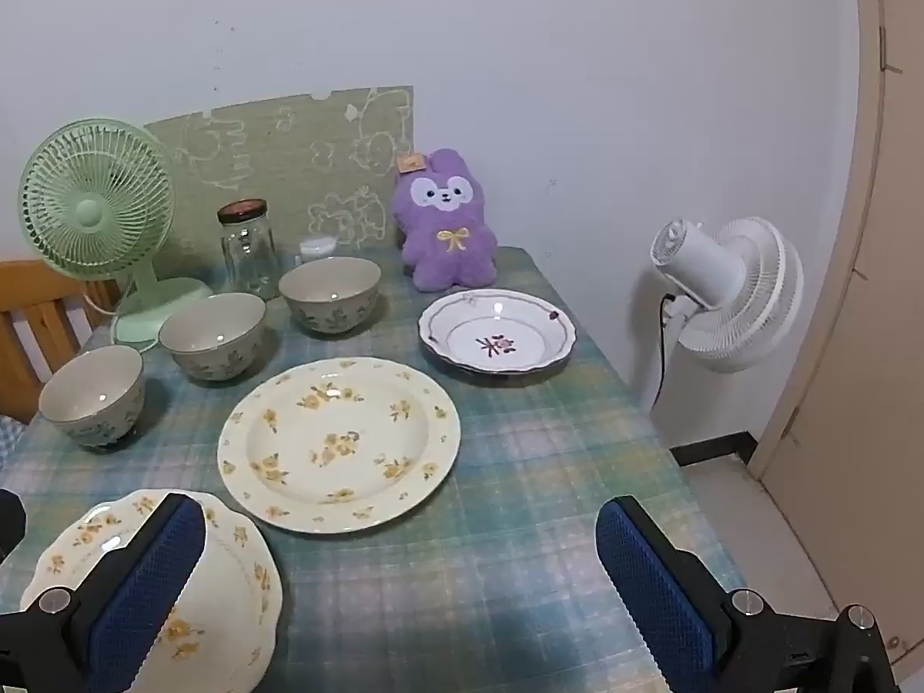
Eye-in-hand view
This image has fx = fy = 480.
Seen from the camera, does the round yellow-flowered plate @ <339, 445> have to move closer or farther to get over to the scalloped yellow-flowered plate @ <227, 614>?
Closer
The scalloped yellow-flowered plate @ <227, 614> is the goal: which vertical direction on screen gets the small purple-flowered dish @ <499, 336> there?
Down
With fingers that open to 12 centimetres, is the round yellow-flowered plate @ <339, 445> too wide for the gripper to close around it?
Yes
